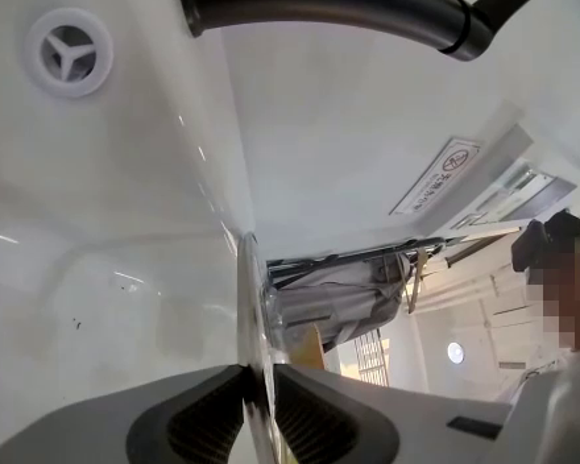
**Question:** Is pixel (404, 230) nearer the camera than pixel (327, 128), or is it the reverse?
**Answer:** pixel (327, 128)

**Question:** Is pixel (257, 154) nearer the camera than pixel (417, 356), or is it the reverse?
**Answer:** pixel (257, 154)

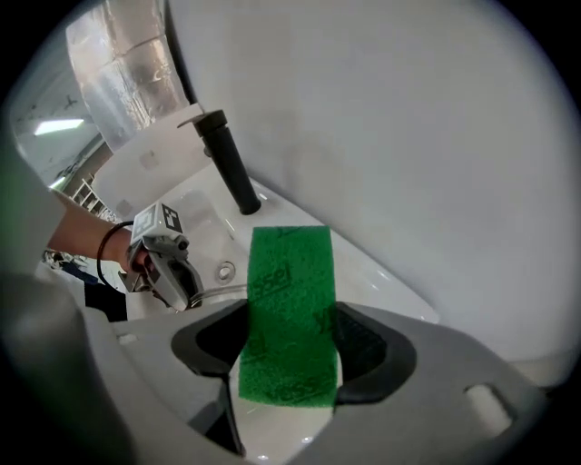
**Question:** Is pixel (199, 331) nearer the camera than pixel (330, 330), or is it the reverse?
**Answer:** pixel (199, 331)

**Question:** Is pixel (193, 190) nearer the camera than pixel (414, 217), or is it the reverse?
**Answer:** pixel (414, 217)

